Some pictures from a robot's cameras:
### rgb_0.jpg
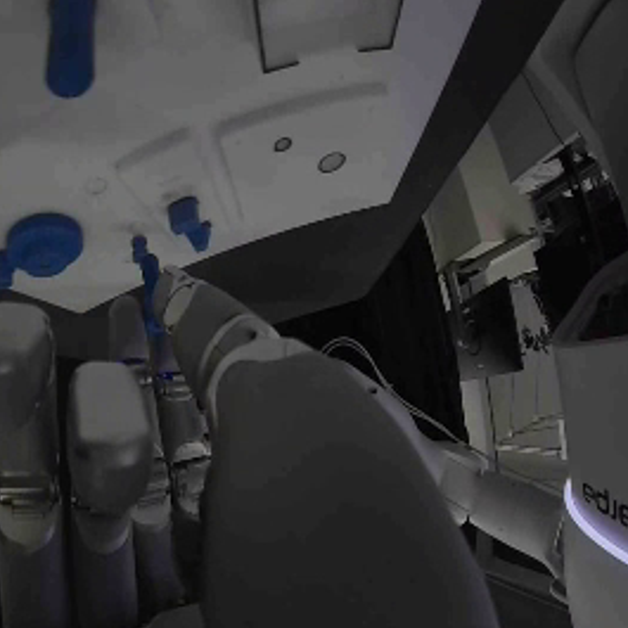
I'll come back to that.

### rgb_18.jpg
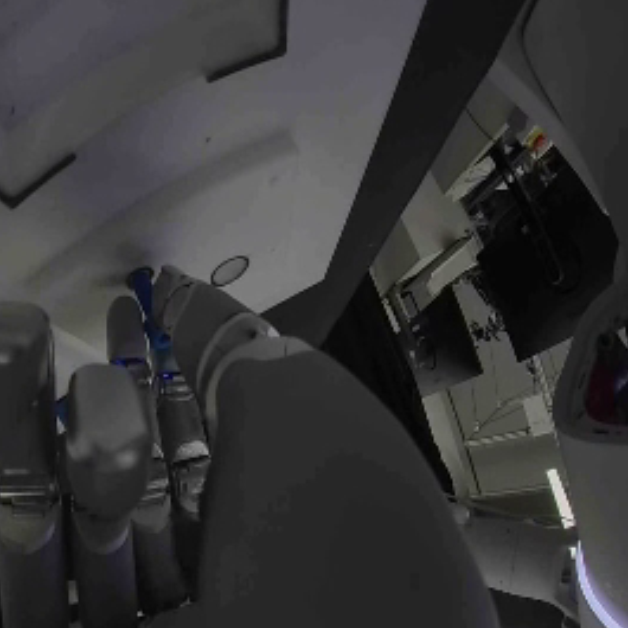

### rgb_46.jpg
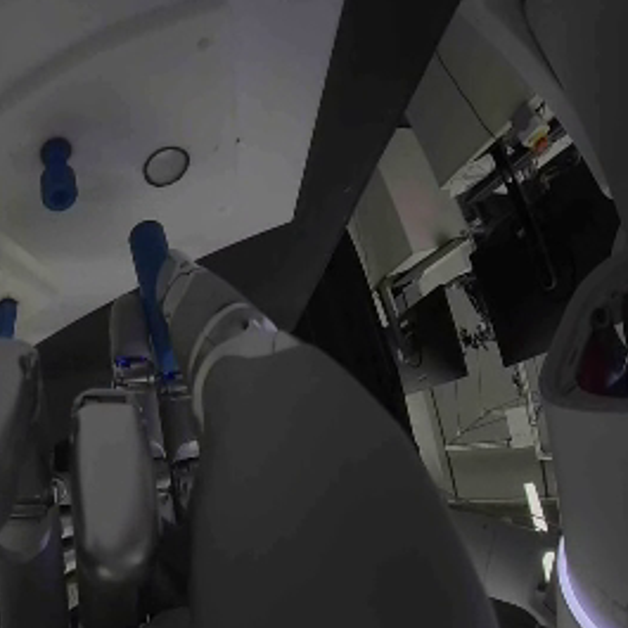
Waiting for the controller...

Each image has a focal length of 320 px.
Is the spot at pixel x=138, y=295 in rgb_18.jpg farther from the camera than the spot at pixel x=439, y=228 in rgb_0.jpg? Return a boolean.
False
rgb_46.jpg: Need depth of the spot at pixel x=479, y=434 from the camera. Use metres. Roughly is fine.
About 3.5 metres
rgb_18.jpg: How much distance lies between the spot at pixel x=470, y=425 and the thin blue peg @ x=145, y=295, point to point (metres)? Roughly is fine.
About 4.4 metres
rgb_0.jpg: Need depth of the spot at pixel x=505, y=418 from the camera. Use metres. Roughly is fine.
About 3.6 metres
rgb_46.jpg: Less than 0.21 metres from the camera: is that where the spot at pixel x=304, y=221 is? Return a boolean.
False
